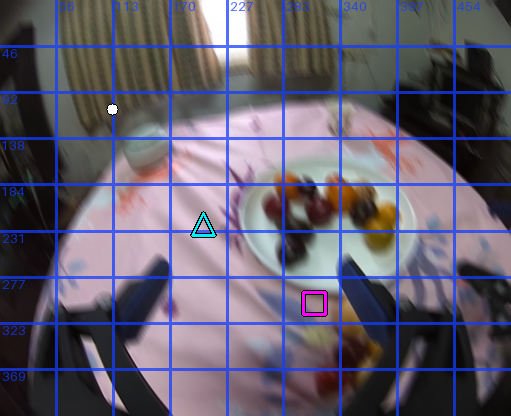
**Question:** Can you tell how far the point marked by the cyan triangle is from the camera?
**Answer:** 313 millimetres

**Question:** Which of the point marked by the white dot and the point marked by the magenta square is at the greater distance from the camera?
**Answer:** The point marked by the white dot

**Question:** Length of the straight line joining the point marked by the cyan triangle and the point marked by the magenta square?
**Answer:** 198 millimetres

